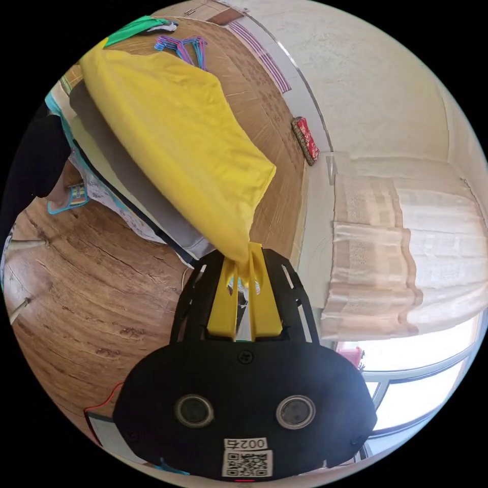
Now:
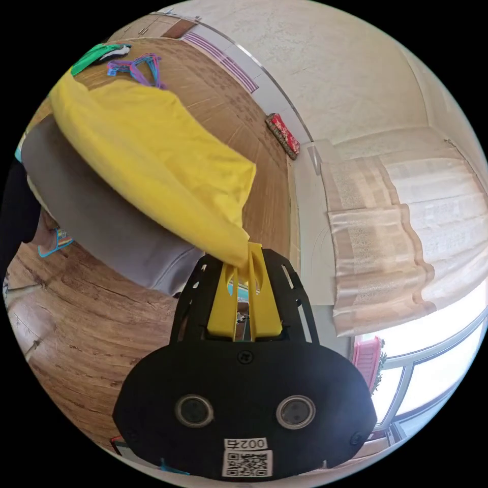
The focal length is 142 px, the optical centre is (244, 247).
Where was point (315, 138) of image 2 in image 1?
[335, 149]
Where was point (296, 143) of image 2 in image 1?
[316, 150]
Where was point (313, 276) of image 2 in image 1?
[309, 278]
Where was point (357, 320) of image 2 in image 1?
[342, 327]
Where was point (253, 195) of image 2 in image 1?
[269, 191]
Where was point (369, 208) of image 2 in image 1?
[373, 225]
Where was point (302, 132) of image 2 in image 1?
[324, 141]
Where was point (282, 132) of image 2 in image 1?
[305, 137]
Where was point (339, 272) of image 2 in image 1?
[333, 279]
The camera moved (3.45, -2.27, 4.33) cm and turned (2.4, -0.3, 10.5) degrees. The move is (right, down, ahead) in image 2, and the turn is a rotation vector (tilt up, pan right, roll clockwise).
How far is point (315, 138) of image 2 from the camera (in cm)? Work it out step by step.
Same point in image 1: (335, 149)
Lens distortion: too large to triangulate
Estimated depth ~ 140.4 cm
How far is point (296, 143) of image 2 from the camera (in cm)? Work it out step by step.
Same point in image 1: (316, 150)
Lens distortion: too large to triangulate
Estimated depth ~ 140.0 cm
